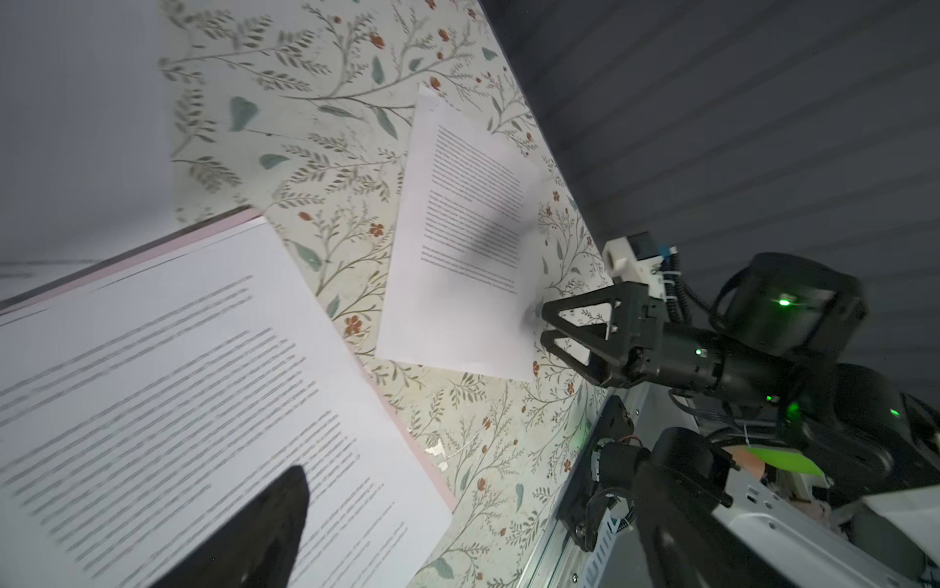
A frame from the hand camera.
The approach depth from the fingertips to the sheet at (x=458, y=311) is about 259 millimeters.
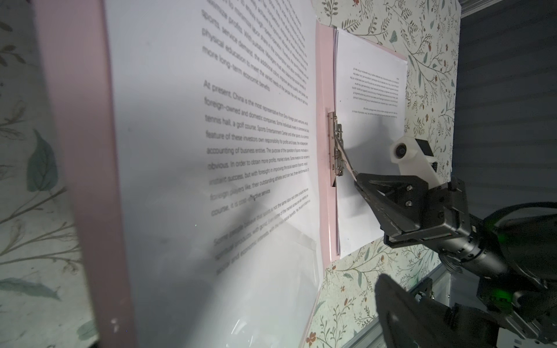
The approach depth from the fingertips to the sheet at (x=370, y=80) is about 278 millimeters.
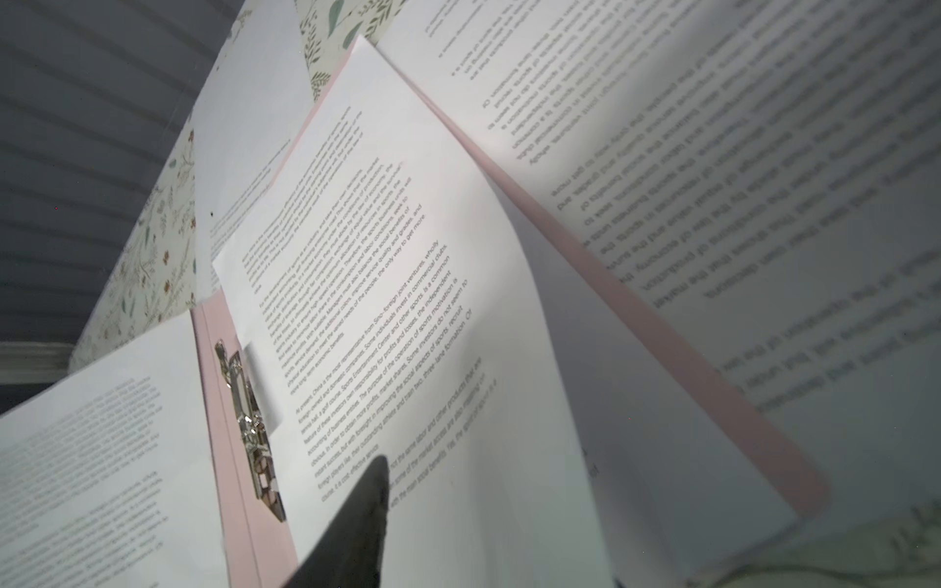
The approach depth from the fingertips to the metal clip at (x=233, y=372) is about 136 millimeters.
